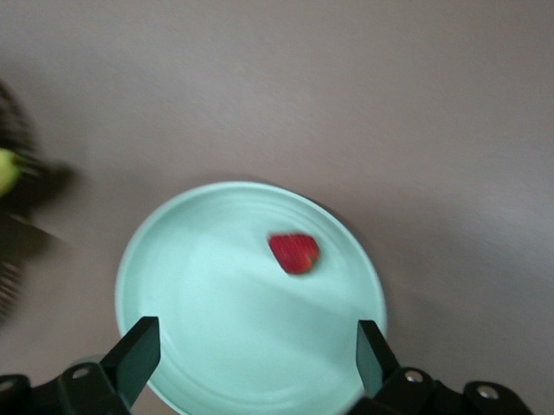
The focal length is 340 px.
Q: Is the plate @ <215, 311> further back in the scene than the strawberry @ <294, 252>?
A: Yep
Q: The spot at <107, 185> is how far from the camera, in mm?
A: ~270 mm
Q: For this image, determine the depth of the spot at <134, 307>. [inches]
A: ~10.3 in
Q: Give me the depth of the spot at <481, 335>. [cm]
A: ~25.0 cm
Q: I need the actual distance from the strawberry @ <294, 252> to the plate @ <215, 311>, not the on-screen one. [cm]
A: ~9.0 cm
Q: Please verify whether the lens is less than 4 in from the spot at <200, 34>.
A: Nope
